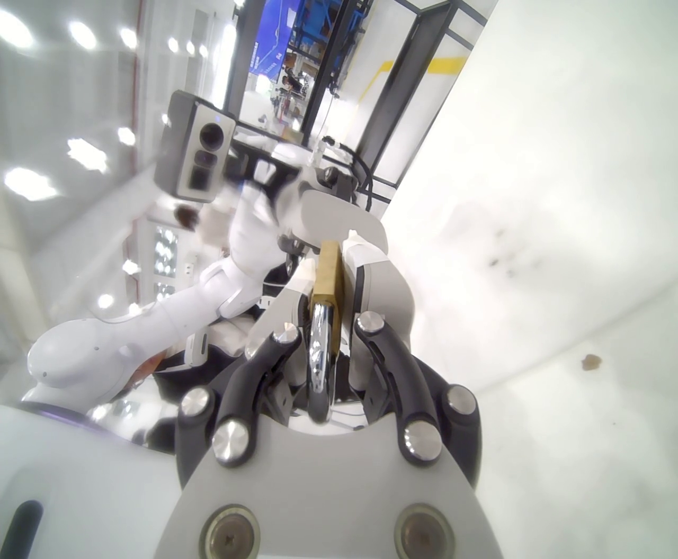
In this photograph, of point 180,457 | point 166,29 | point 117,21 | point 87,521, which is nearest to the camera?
point 180,457

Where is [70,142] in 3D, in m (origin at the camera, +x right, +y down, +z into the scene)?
(-3.418, -1.645, 3.059)

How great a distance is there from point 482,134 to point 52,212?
16.100 ft

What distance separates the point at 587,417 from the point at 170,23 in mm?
6020

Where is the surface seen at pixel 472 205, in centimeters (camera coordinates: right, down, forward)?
(18.1, -8.2, 32.7)

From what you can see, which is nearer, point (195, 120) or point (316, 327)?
point (316, 327)

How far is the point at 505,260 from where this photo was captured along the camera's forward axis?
26.7 cm

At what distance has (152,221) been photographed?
4561 millimetres

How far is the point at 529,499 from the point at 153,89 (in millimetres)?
5778

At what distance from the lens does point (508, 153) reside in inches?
11.52

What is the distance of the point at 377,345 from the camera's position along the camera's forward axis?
79 millimetres

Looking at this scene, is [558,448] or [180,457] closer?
[180,457]

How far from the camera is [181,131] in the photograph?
164mm

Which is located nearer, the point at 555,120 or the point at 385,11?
the point at 555,120

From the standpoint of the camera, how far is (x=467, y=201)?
13.23 inches

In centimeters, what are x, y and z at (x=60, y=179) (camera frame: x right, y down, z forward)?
(-360.3, -117.3, 311.9)

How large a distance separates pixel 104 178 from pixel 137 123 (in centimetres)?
102.6

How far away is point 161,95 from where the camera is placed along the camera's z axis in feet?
13.563

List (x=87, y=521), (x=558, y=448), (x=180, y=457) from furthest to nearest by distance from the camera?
(x=87, y=521)
(x=558, y=448)
(x=180, y=457)

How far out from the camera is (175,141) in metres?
0.167

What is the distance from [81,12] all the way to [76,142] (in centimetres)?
153.9

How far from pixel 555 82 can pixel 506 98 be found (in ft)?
0.218

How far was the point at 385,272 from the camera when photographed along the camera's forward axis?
0.327 feet
